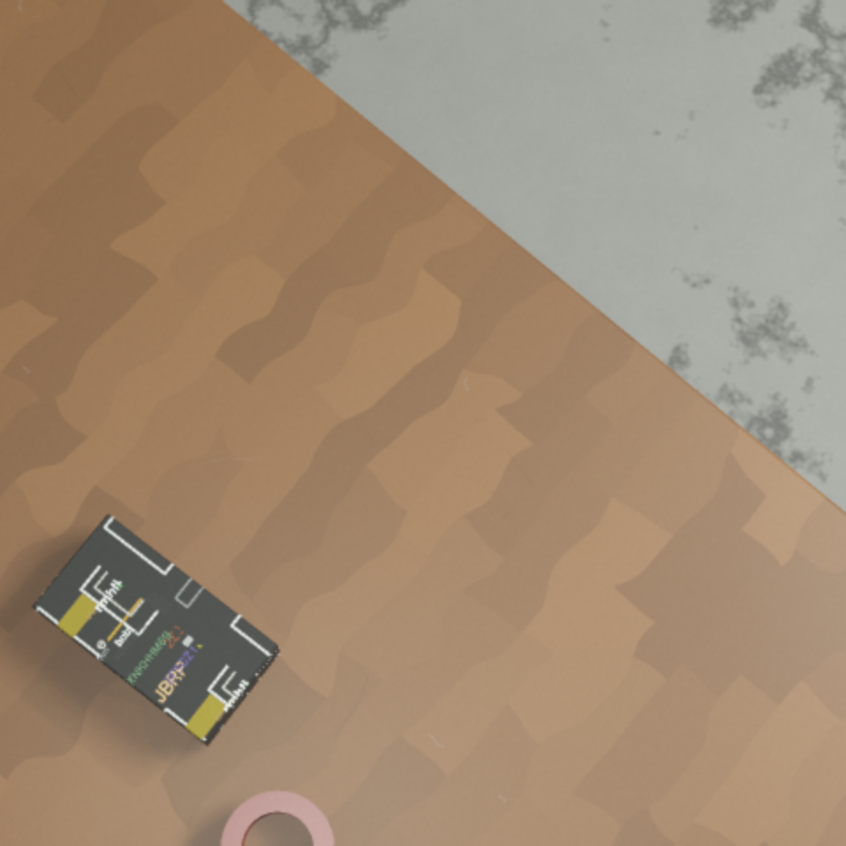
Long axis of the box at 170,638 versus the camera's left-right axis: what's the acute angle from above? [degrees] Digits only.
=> 37
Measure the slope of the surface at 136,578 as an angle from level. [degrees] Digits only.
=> 0
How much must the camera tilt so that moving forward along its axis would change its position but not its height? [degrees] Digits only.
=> 75
